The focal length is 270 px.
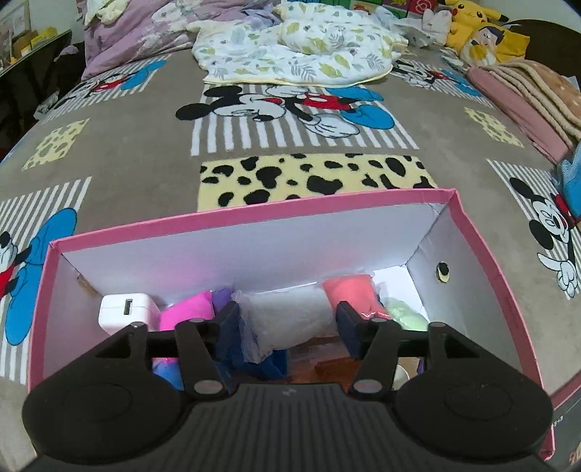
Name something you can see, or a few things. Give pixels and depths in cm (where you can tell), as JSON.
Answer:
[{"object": "white charger", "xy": [127, 312], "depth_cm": 16.6}, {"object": "magenta packet", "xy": [189, 312]}, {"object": "coral packet", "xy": [352, 294]}, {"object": "pink box", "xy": [254, 214], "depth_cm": 14.9}, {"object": "white clay packet", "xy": [290, 326]}]

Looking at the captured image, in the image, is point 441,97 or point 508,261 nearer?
point 508,261

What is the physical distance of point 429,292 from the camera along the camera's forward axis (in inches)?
8.44

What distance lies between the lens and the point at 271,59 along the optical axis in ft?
1.695

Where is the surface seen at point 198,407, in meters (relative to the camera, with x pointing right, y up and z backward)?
(-0.020, -0.038, -0.051)

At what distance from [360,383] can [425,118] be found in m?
0.538

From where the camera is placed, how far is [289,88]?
470 mm

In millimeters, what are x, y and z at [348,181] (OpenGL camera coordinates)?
(73, 73, -318)

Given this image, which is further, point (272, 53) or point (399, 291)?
point (272, 53)

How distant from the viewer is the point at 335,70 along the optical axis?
0.472 metres

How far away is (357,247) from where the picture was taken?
7.81 inches

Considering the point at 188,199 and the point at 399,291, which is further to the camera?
the point at 188,199

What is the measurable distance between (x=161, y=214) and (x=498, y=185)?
50.3cm

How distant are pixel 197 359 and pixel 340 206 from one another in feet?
0.385

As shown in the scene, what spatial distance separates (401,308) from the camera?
19.4cm

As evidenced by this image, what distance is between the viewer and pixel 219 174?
318mm

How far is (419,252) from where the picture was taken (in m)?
0.223

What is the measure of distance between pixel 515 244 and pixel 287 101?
432 millimetres
